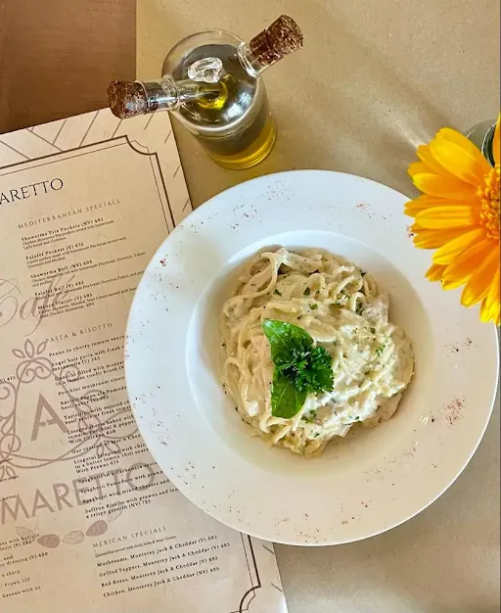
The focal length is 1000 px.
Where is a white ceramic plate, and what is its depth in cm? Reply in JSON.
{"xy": [354, 461], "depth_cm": 71.7}
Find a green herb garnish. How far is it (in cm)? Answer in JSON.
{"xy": [296, 367], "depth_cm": 67.3}
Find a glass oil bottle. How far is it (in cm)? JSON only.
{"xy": [216, 90], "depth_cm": 68.4}
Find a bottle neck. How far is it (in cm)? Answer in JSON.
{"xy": [175, 93], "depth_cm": 66.4}
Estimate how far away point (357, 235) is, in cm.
71.1
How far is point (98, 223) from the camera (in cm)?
78.5
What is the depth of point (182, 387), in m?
0.72
